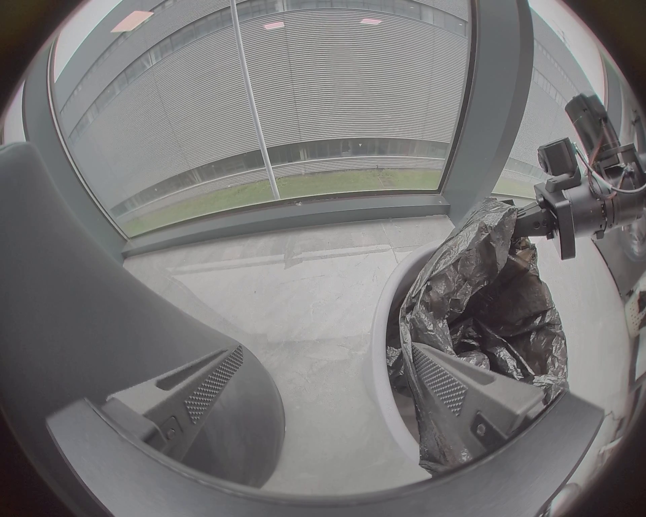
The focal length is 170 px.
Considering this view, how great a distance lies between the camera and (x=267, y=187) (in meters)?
0.516

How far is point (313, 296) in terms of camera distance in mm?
394

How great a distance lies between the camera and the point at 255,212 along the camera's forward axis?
53.0cm

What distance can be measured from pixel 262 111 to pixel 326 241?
15.49 inches

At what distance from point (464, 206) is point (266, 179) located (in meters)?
0.618

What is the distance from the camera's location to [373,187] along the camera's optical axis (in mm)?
540

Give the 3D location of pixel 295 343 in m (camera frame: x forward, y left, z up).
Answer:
(0.330, 0.056, -0.167)

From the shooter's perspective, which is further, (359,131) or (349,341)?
(359,131)

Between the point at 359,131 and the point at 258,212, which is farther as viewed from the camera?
the point at 258,212

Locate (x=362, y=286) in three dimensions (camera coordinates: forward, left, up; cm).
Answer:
(40.0, -9.1, -6.1)

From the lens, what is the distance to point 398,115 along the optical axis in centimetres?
37.1

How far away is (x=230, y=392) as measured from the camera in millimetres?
130

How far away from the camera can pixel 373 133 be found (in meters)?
0.413

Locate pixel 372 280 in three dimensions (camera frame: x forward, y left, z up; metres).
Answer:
(0.406, -0.117, -0.050)

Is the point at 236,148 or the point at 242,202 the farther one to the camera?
the point at 242,202

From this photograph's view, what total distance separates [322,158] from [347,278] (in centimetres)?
34.8

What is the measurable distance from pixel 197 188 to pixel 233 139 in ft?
0.695

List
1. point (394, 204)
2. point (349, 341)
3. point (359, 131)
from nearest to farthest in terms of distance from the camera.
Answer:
point (349, 341), point (359, 131), point (394, 204)

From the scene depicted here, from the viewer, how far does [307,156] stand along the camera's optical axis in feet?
1.493

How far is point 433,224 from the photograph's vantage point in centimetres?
50.9

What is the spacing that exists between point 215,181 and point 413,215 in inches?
25.60

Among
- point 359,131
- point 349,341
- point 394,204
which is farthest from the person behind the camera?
point 394,204

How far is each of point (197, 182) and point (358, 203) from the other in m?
0.524
